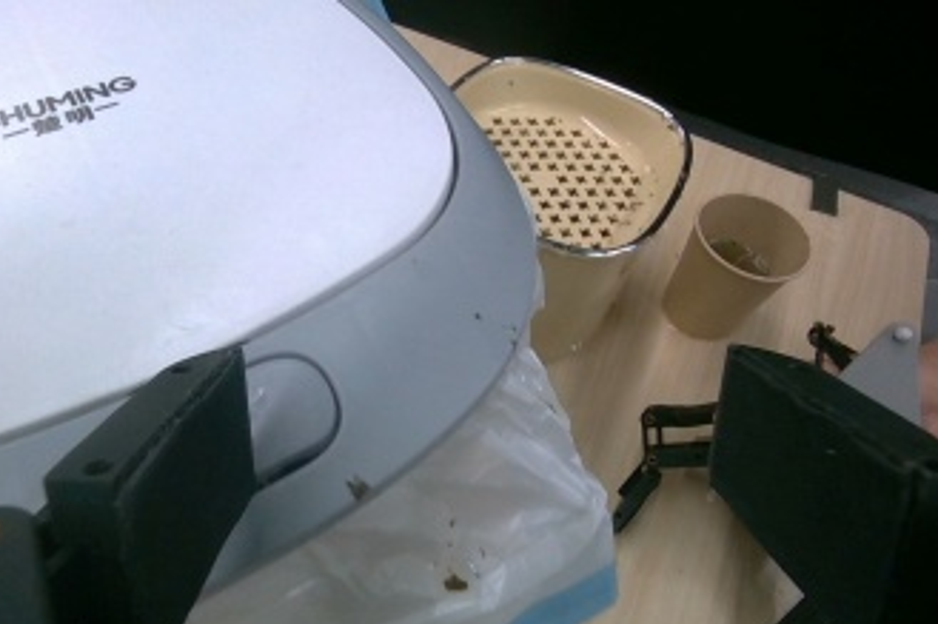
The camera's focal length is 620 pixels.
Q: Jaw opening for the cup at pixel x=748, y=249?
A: Just about 63 mm.
